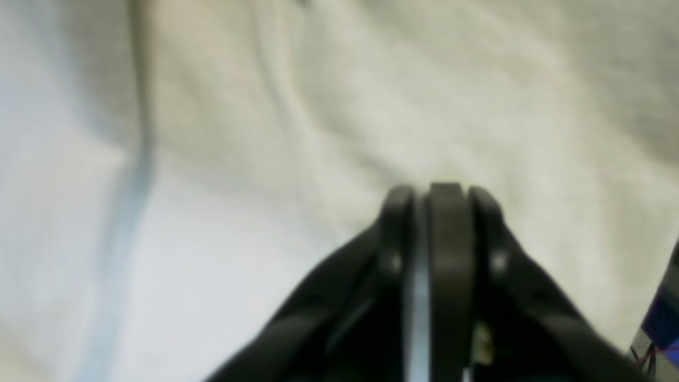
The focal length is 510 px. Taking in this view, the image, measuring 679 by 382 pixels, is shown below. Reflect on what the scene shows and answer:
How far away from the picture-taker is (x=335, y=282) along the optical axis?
0.09 m

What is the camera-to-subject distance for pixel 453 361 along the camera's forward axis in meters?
0.09

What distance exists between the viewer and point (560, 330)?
7.0 cm

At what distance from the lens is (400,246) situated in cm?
9.2
